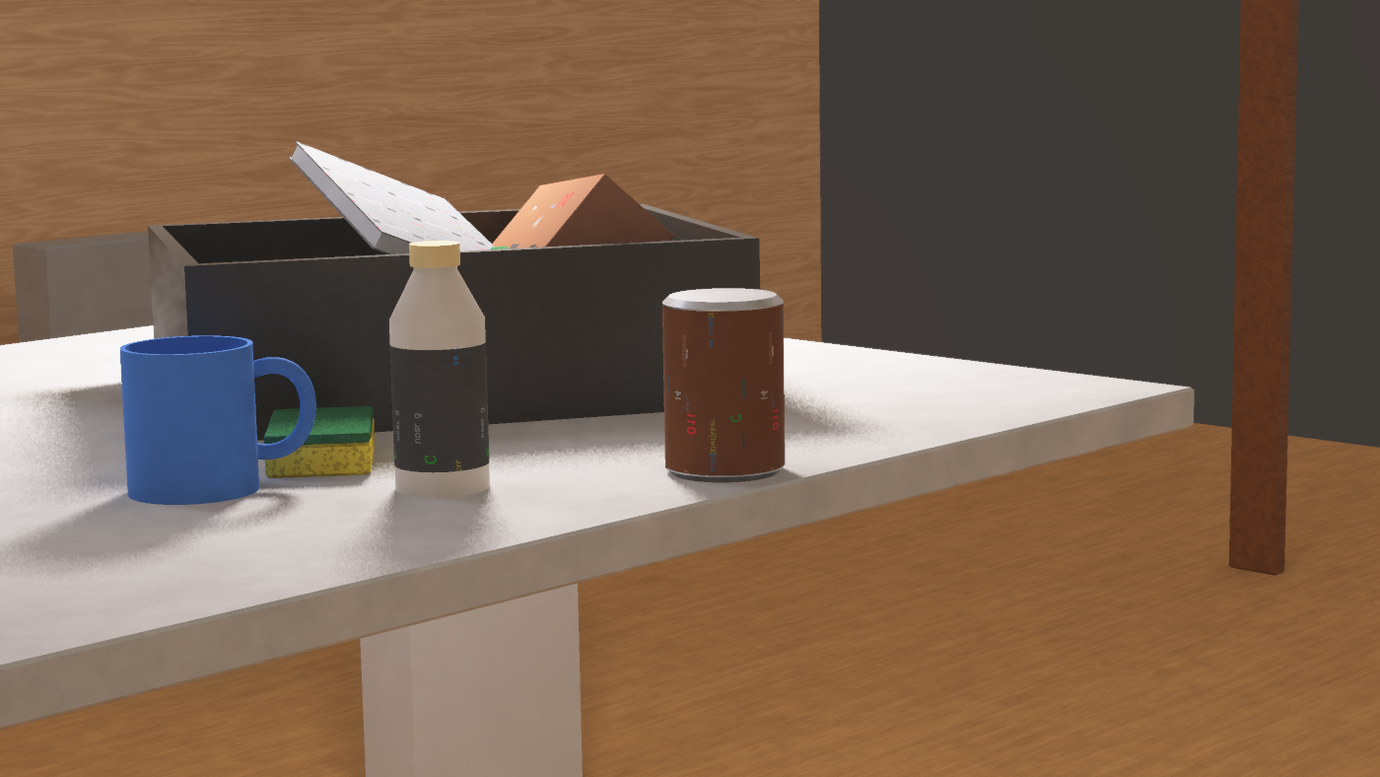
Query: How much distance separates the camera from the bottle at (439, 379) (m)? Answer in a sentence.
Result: The distance from the camera to the bottle at (439, 379) is 1.41 m.
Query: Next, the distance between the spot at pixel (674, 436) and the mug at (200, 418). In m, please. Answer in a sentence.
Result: The distance from the spot at pixel (674, 436) to the mug at (200, 418) is 0.28 m.
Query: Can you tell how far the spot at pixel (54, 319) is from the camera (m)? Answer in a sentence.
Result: The distance between the lens and the spot at pixel (54, 319) is 4.09 m.
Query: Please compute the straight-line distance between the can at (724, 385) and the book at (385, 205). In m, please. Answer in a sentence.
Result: The 3D distance between the can at (724, 385) and the book at (385, 205) comes to 0.41 m.
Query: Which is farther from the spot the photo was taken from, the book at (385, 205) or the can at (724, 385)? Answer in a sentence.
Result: Of the book at (385, 205) and the can at (724, 385), the one sitting further away is the book.
